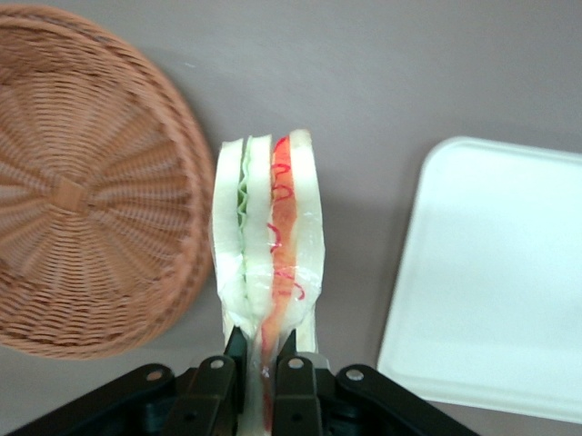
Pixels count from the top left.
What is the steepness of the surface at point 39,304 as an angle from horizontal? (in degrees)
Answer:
56
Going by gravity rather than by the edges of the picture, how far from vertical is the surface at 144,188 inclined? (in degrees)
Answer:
88
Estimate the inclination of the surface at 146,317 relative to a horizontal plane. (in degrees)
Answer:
60
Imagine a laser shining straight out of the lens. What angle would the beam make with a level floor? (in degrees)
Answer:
77
